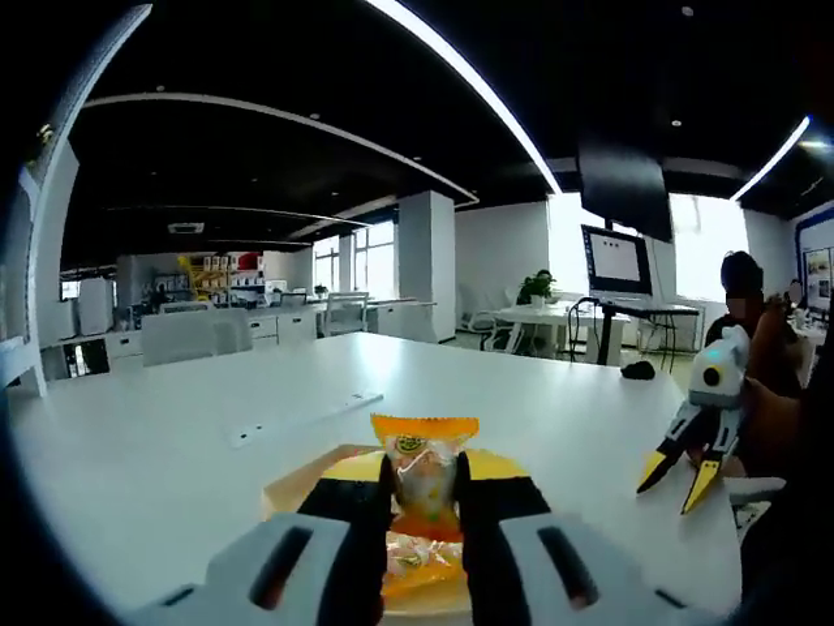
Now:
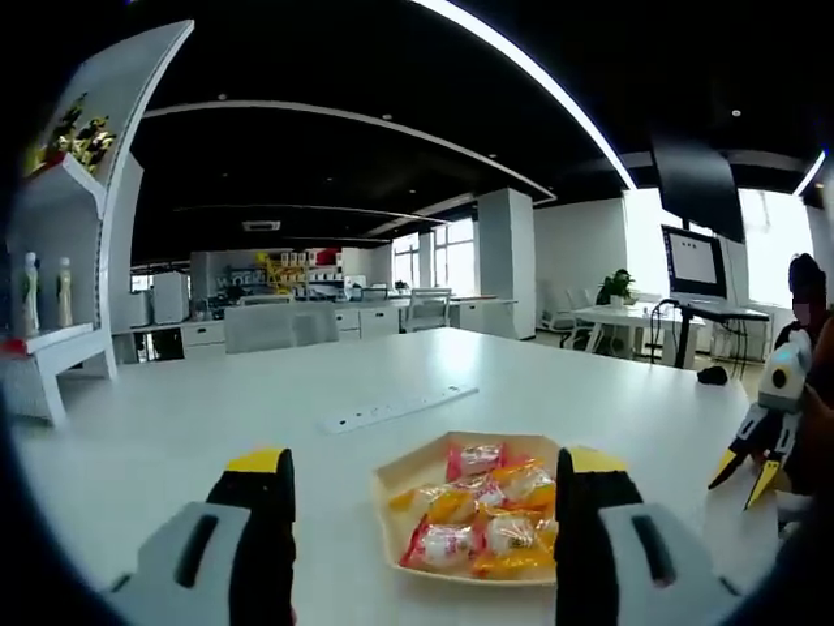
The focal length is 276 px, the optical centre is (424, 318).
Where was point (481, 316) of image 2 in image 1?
[399, 319]
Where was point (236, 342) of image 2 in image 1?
[153, 353]
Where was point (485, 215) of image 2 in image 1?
[406, 218]
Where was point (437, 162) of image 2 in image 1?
[361, 164]
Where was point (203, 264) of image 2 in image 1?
[129, 268]
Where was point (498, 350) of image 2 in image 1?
[411, 354]
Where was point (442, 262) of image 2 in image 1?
[362, 265]
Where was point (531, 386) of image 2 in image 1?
[440, 390]
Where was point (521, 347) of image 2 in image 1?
[435, 350]
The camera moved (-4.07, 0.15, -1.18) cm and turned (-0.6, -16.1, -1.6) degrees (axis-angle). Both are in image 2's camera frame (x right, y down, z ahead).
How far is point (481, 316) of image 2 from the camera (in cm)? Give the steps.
Match in image 1: (399, 319)
Lens distortion: small
With the camera's turn undone = (399, 319) rotated by (0.6, 16.1, 1.6) degrees = (477, 316)
Shift in x = 477 − 481 = -4 px, too small to triangulate
Estimated depth ≈ 322.6 cm
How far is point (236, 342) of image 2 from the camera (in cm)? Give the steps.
Match in image 1: (153, 353)
Lens distortion: too large to triangulate
Estimated depth ≈ 79.7 cm
